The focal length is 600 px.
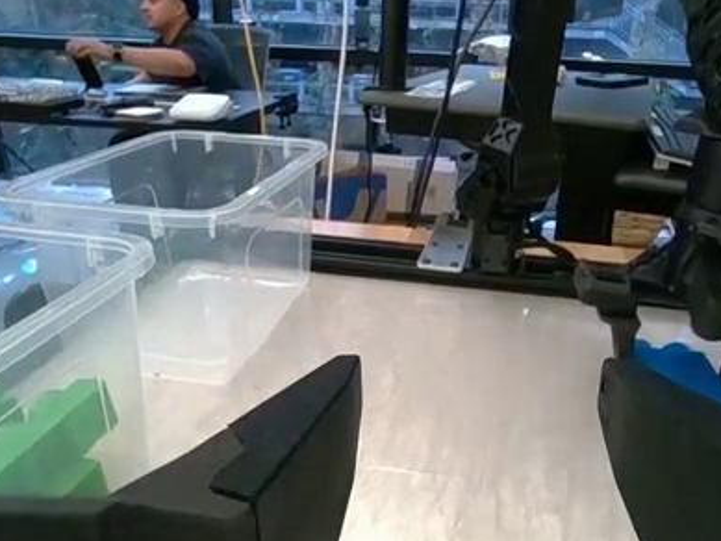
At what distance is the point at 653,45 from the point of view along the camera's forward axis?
9.192ft

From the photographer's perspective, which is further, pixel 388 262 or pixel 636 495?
pixel 388 262

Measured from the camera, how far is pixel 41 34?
3499 millimetres

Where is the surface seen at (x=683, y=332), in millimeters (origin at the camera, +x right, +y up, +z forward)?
(310, -60, 550)

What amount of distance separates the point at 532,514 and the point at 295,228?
1.102 ft

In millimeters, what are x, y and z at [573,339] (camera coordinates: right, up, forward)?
(198, -65, 541)

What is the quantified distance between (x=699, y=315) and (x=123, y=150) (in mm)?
494

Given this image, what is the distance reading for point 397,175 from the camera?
2745mm

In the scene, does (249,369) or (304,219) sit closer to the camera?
(249,369)

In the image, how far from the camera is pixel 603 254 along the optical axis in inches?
28.08

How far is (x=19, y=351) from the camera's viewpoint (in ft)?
0.858

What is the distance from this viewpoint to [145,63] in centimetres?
231.1

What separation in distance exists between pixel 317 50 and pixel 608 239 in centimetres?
263.9

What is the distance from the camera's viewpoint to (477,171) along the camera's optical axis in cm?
62.2

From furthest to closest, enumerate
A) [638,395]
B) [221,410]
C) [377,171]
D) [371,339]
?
[377,171]
[371,339]
[221,410]
[638,395]

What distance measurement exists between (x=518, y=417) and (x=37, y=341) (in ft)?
1.045

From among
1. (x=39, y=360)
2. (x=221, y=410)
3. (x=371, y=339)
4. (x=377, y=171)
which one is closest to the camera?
(x=39, y=360)

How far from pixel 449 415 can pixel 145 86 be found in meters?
2.209

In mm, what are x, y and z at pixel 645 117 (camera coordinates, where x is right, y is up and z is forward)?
(441, 236, 893)

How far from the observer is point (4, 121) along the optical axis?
2121 millimetres

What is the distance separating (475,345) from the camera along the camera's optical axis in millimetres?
533

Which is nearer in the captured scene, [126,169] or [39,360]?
[39,360]

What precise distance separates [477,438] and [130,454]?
0.754 feet
